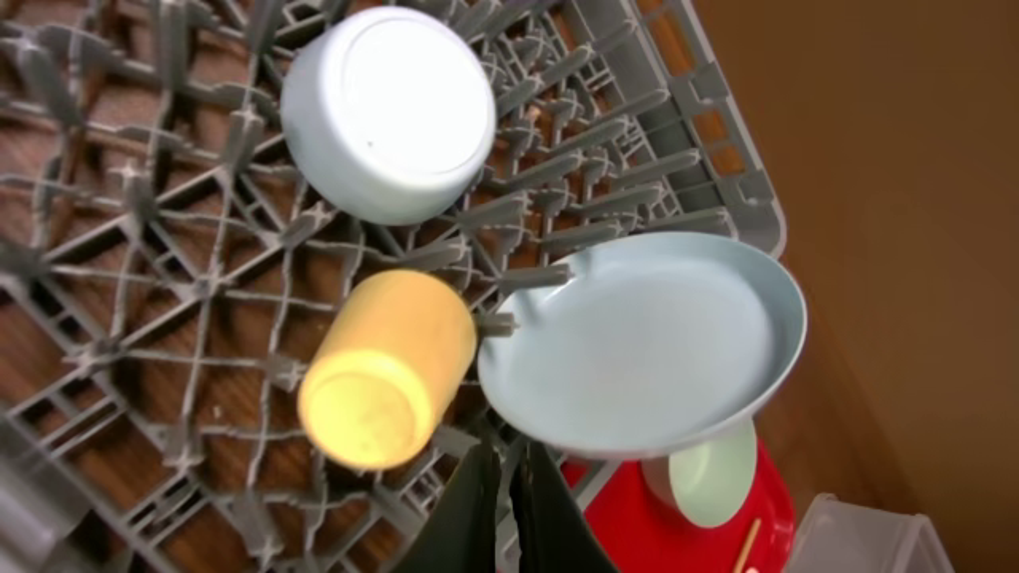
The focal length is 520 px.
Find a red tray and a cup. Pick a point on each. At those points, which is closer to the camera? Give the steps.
Red tray: at (653, 541), depth: about 45.9 cm
Cup: at (394, 357), depth: about 21.2 cm
Compare the depths: 21.2 < 45.9
Answer: cup
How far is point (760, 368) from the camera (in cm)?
26.0
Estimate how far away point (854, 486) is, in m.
0.652
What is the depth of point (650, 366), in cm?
29.1
